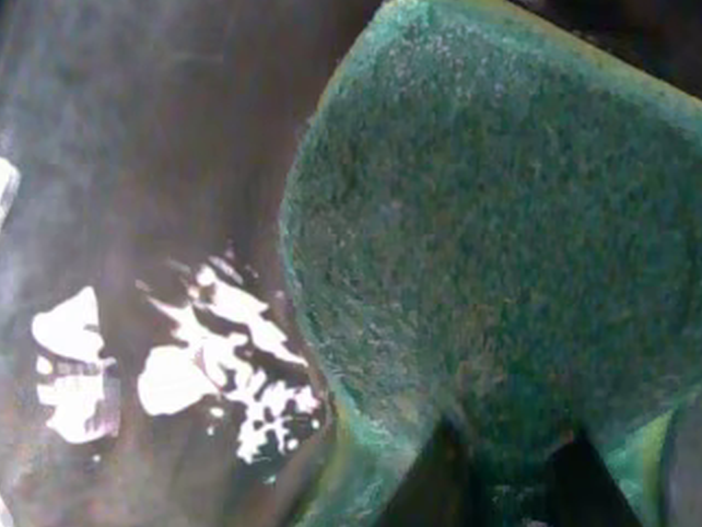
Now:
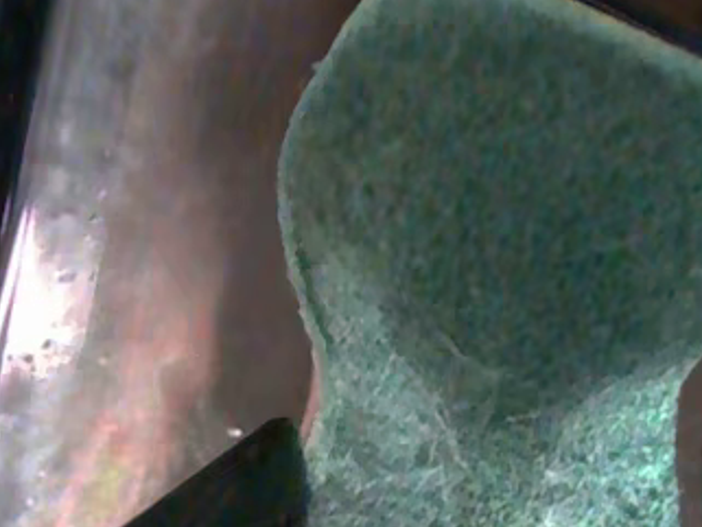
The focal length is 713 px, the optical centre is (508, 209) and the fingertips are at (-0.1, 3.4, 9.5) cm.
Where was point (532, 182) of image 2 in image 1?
[540, 248]
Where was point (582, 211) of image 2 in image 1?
[594, 280]
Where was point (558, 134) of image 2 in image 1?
[570, 197]
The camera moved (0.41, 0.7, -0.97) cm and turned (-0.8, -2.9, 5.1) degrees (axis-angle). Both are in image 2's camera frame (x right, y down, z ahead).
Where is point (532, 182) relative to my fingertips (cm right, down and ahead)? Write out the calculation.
In image 1: (540, 248)
Lens distortion: small
Corrected for the turn = (540, 248) rotated by (0.8, 2.9, -5.1) degrees = (579, 234)
Disparity in y = 234 - 182 = 52 px
Pixels from centre = 234 - 209 = 25 px
Depth = (focal length · move down - pixels from centre · move ahead) / disparity = (713 · 0.7 - 25 · (-0.97)) / 52 = (499.1 - (-24.25)) / 52 = 523.35 / 52 = 10.1 cm
Right of the camera = (x - centre x) · depth / focal length = (532 - 508) · 10.1 / 713 = 0.3 cm
Down from the camera = (y - centre y) · depth / focal length = (182 - 209) · 10.1 / 713 = -0.4 cm
Offset = (right, down, depth) - fingertips = (0.3, -0.4, 10.1) - (-0.1, 3.4, 9.5) = (0.4, -3.8, 0.6) cm
Would the fingertips close on that exact spot? no
